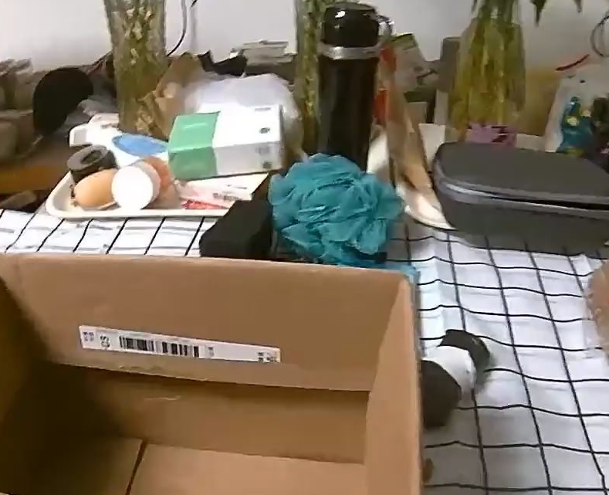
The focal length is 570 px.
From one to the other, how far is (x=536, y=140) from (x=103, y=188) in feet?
2.098

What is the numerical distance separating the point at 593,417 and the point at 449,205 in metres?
0.266

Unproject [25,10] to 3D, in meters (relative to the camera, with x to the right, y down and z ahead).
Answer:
(-0.696, -0.623, 1.248)

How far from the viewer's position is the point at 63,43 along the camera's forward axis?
128.2 centimetres

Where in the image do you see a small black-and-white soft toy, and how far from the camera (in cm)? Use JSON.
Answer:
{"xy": [455, 372], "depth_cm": 42.1}

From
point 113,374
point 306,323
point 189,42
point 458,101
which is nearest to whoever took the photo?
point 306,323

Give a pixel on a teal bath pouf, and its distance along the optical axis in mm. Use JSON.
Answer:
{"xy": [332, 210], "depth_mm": 539}

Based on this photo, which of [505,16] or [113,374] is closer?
[113,374]

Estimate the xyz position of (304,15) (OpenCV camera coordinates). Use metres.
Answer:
(-0.005, -0.296, 0.696)

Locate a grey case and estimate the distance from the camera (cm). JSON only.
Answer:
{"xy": [529, 202], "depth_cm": 56.7}

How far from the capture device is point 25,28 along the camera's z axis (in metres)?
1.272

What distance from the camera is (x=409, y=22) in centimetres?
115.5

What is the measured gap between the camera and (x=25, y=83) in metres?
1.167

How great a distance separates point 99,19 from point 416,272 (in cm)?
107.2

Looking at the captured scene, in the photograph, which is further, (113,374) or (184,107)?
(184,107)

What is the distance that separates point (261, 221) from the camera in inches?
21.53

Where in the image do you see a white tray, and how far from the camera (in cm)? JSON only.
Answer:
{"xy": [120, 206], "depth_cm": 67.9}

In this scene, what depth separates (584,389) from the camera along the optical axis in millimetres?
442

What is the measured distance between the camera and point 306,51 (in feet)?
2.369

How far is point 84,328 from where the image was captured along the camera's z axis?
34.1 centimetres

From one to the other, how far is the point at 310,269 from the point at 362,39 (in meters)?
0.349
